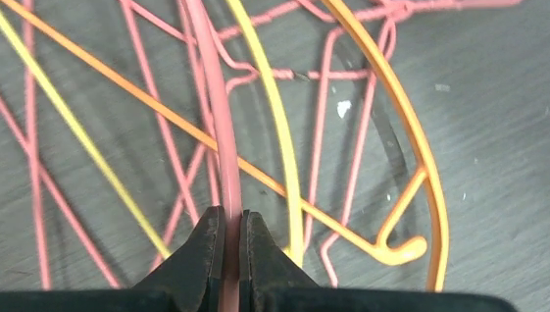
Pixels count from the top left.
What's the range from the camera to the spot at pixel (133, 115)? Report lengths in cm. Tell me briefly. The estimated depth of the spot at pixel (133, 115) from the camera is 25.3 cm.
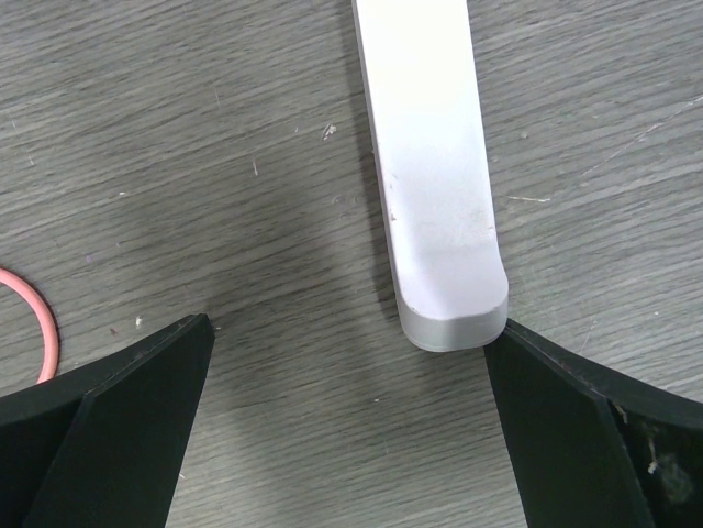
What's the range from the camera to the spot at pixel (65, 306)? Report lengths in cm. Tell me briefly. The estimated depth of the spot at pixel (65, 306) from the camera is 15.3 cm.
